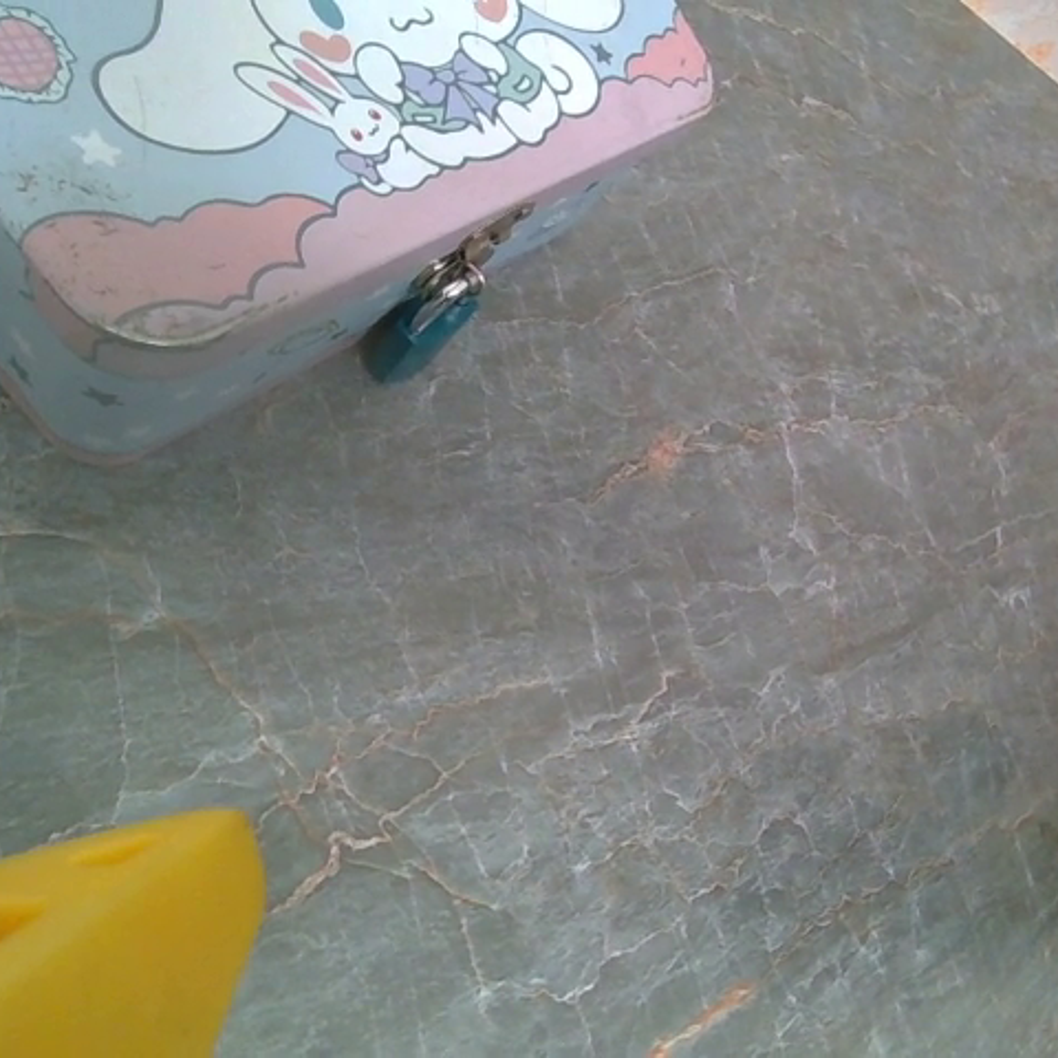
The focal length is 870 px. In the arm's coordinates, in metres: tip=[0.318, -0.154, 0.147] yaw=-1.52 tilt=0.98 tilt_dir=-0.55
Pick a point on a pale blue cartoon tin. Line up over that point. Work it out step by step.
Pale blue cartoon tin: pixel (296, 177)
Going straight down, the gripper lands at: (293, 832)
Gap right in the image ≈ -0.034 m
Gap up in the image ≈ 0.111 m
Image right, in the arm's axes = (cos(yaw), sin(yaw)) = (cos(-1.52), sin(-1.52)) = (0.051, -0.999)
Image up, in the arm's axes = (-sin(yaw), cos(yaw)) = (0.999, 0.051)
Move = gap right × image right + gap up × image up = -0.034 × (0.051, -0.999) + 0.111 × (0.999, 0.051) = (0.109, 0.040) m
Target = tip + move = (0.318, -0.154) + (0.109, 0.040) = (0.427, -0.114) m
Distance to move = √(0.109² + 0.040²) = 0.116 m
Lined up to begin with (within 0.02 m)? 0.116 ≥ 0.02, so no
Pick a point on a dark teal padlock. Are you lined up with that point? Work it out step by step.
Dark teal padlock: pixel (417, 329)
Going straight down, the gripper lands at: (293, 832)
Gap right in the image ≈ 0.008 m
Gap up in the image ≈ 0.118 m
Image right, in the arm's axes = (cos(yaw), sin(yaw)) = (cos(-1.52), sin(-1.52)) = (0.051, -0.999)
Image up, in the arm's axes = (-sin(yaw), cos(yaw)) = (0.999, 0.051)
Move = gap right × image right + gap up × image up = 0.008 × (0.051, -0.999) + 0.118 × (0.999, 0.051) = (0.118, -0.002) m
Target = tip + move = (0.318, -0.154) + (0.118, -0.002) = (0.436, -0.156) m
Distance to move = √(0.118² + (-0.002)²) = 0.118 m
Lined up (within 0.02 m)? 0.118 ≥ 0.02, so no
